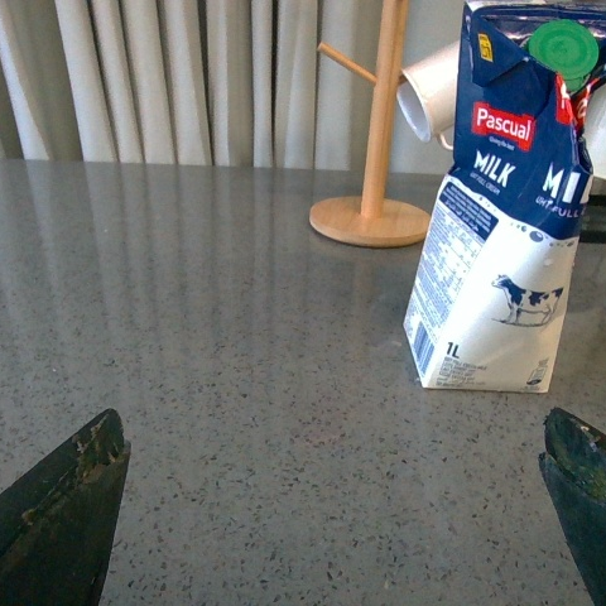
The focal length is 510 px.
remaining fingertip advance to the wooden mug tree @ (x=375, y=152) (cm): 41.5
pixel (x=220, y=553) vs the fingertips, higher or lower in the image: lower
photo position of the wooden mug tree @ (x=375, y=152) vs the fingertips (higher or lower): higher
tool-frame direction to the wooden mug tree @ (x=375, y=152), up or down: down
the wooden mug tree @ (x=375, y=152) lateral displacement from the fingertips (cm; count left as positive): -8.3
